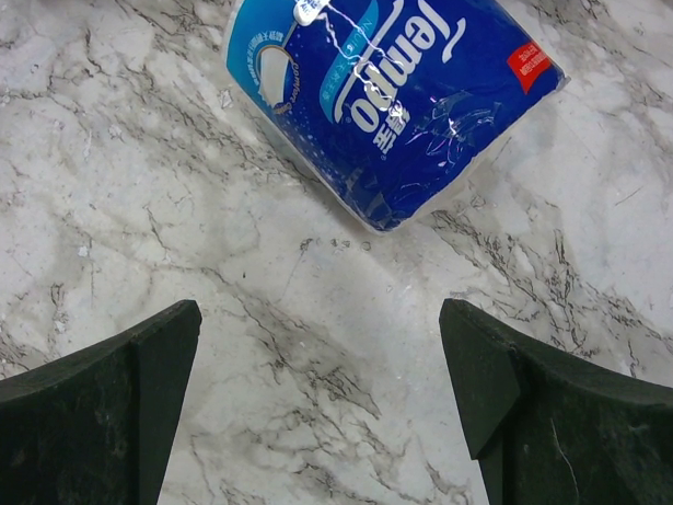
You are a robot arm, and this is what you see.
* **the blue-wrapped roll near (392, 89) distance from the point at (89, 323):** 21.7 centimetres.
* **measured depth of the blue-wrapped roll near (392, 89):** 15.8 centimetres.
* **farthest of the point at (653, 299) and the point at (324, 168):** The point at (653, 299).
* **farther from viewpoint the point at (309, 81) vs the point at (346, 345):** The point at (346, 345).
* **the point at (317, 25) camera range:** 15.9 centimetres.
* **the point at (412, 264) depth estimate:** 25.7 centimetres.
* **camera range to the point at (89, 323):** 25.3 centimetres.
